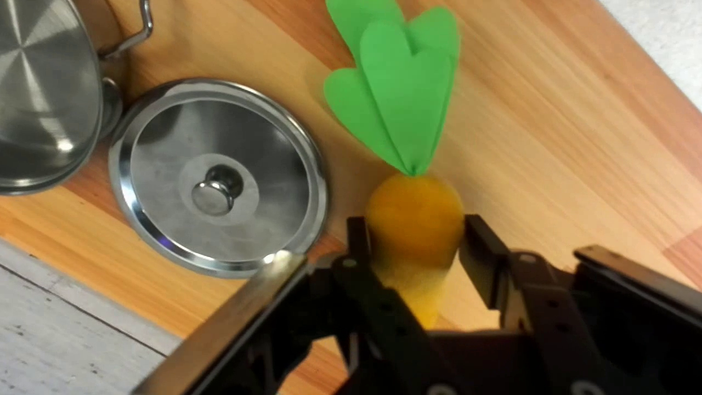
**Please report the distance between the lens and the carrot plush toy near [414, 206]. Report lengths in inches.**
6.3 in

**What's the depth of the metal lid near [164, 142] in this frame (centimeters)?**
18.0 cm

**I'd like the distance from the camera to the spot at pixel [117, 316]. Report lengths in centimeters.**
23.5 cm

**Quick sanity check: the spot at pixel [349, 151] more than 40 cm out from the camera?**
no

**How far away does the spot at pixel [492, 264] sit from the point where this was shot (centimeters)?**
13.6 cm

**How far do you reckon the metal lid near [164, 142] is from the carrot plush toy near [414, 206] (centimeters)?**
11.4 cm

